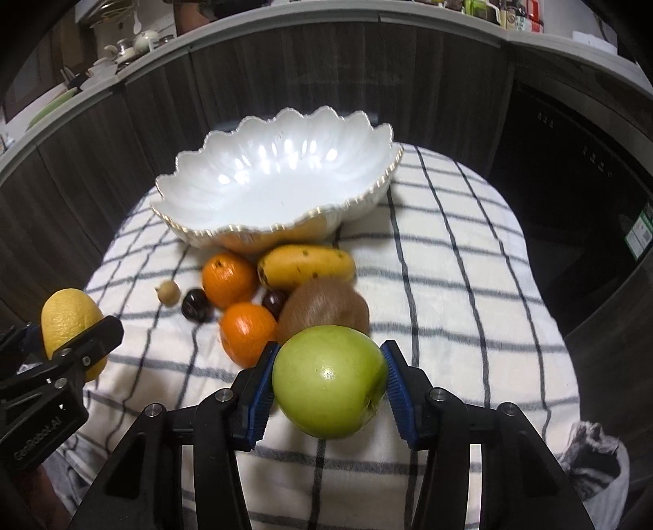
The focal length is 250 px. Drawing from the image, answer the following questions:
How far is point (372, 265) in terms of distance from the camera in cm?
22.8

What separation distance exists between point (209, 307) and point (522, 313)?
285 mm

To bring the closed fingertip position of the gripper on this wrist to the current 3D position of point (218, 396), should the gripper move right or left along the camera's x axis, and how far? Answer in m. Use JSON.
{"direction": "left", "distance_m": 0.038}

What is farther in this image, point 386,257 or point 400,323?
point 386,257

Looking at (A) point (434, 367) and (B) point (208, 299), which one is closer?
(A) point (434, 367)

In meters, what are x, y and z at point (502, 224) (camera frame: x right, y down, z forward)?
(0.214, -0.069, 0.256)

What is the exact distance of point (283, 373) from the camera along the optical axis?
0.291 ft

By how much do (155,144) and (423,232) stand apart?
1.108 meters

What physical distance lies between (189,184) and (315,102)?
0.573 m

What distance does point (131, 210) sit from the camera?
330mm

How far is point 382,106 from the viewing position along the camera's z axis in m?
0.622

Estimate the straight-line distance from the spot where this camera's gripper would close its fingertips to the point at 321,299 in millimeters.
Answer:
35

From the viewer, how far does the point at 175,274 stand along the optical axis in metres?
0.235

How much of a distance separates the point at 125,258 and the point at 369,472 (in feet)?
1.193

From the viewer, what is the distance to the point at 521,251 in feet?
0.753

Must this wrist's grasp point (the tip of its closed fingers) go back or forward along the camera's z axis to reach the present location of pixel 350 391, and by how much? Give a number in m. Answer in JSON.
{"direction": "back", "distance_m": 0.049}

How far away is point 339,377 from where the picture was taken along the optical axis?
8.2cm

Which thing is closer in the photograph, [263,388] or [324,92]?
[263,388]

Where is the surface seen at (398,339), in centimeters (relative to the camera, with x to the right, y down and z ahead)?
(5.2, 4.5, 18.4)

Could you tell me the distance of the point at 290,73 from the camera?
0.559m

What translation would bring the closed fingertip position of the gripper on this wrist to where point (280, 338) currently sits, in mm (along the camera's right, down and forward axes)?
(-32, 0, 23)

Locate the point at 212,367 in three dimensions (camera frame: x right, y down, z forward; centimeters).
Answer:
(-9.2, 6.8, 17.4)

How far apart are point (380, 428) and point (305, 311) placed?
93 millimetres

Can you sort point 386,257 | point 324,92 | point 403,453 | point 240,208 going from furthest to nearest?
1. point 324,92
2. point 240,208
3. point 386,257
4. point 403,453

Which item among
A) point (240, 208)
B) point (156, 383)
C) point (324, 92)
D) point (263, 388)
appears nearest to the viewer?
point (263, 388)

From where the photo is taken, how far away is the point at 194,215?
0.262 m

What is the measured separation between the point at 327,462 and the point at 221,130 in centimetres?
97.3
